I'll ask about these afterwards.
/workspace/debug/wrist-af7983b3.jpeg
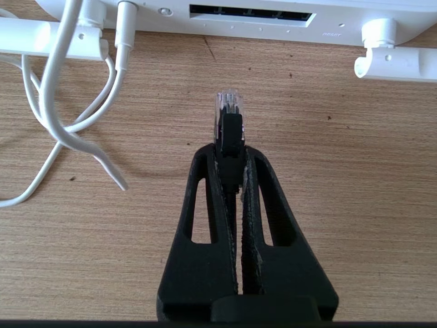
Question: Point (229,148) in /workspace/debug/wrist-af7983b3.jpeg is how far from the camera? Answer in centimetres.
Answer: Around 12 cm.

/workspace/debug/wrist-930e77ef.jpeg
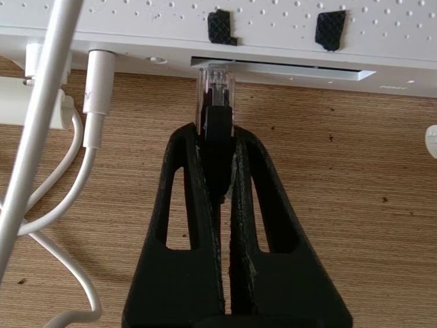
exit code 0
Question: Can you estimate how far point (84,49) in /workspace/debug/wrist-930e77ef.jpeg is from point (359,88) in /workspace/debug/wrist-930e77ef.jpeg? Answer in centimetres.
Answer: Somewhere around 10 cm.

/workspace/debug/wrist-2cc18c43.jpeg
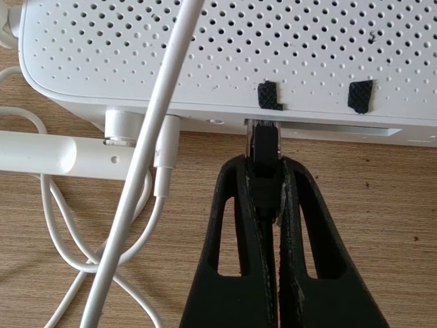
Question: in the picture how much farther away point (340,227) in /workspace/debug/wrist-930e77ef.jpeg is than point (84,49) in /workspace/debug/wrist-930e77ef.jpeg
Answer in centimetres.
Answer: The gap is 3 cm.

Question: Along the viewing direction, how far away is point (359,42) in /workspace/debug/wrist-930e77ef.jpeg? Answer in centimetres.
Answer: About 11 cm from the camera.

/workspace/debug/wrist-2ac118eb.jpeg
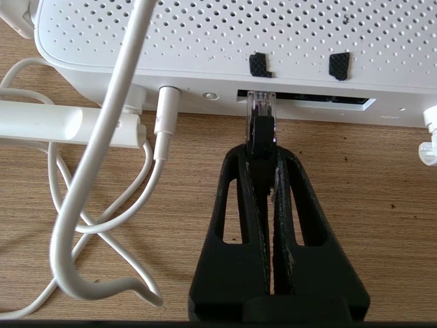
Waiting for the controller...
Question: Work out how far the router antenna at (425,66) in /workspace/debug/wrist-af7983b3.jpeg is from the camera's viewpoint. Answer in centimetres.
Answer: Roughly 14 cm.

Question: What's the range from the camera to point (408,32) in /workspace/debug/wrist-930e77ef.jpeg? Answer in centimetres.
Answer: I'd estimate 11 cm.

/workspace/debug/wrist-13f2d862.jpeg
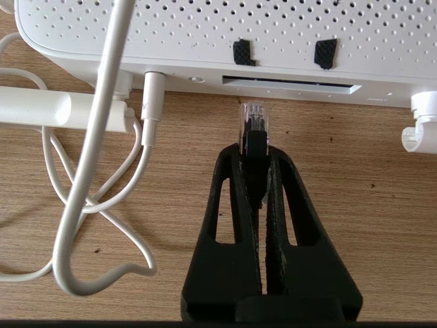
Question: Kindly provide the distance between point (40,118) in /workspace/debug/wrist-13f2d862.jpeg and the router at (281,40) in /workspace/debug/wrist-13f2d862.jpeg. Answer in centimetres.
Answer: Around 10 cm, point to point.

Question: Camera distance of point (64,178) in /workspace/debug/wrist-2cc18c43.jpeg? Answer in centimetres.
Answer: Its depth is about 16 cm.

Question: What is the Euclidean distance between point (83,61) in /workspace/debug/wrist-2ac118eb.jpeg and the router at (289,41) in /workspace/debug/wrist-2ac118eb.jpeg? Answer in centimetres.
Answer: They're about 8 cm apart.

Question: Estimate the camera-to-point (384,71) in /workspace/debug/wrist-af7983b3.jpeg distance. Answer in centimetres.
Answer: Depth: 14 cm.

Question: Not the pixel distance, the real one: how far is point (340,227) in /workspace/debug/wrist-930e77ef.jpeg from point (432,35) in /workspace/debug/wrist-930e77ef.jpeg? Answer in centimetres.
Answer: It's about 7 cm.

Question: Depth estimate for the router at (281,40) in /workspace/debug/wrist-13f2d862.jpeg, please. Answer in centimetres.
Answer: Its depth is about 11 cm.

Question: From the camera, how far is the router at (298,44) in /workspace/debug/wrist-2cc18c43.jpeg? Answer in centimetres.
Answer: 12 cm from the camera.

